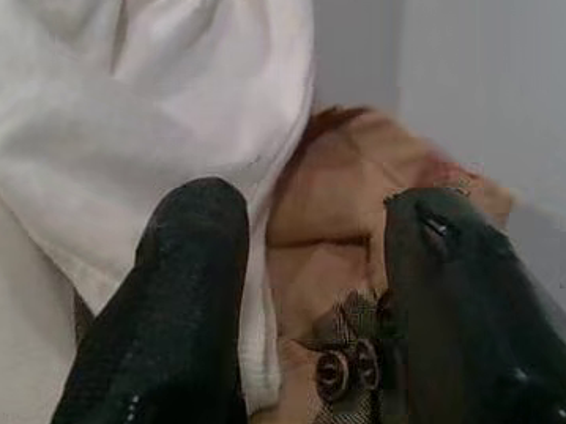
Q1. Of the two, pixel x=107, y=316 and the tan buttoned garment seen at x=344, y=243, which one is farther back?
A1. tan buttoned garment seen at x=344, y=243

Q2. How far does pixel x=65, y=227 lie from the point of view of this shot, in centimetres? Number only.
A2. 13.3

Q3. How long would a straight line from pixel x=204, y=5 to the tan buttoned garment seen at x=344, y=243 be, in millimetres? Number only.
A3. 82

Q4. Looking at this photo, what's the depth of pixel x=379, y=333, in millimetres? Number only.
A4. 125

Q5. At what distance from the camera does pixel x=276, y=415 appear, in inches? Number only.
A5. 5.0

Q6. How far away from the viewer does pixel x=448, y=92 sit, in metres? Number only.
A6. 0.176

